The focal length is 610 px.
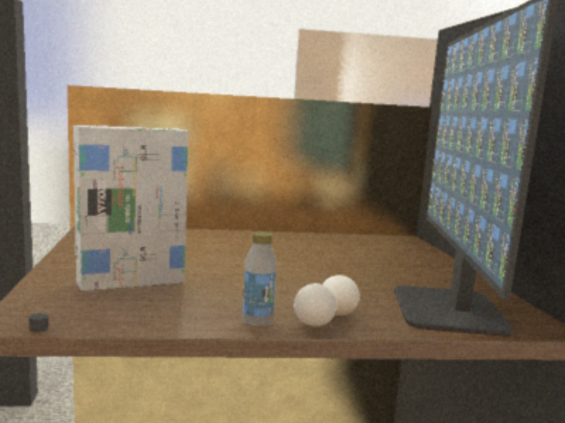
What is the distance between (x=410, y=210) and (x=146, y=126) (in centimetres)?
75.1

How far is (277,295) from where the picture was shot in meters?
1.090

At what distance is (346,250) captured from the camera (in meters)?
1.493

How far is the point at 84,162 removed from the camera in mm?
1008

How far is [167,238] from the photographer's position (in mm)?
1098

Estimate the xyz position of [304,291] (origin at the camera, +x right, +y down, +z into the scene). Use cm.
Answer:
(3.3, 12.3, 92.7)

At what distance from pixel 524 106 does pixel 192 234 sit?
0.979 m

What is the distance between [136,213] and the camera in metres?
1.064

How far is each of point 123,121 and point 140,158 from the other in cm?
55.0

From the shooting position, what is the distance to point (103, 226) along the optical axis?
104.1cm

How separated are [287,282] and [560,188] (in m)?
0.514

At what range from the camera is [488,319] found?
1.002 meters

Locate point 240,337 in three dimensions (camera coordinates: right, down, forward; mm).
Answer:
(-61, 185, 874)

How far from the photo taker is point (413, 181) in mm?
1697

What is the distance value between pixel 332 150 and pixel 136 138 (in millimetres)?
719

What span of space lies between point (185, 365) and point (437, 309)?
89.4cm

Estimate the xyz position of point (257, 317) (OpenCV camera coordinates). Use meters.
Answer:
(-0.038, 0.164, 0.925)

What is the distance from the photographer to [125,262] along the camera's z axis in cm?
106.9
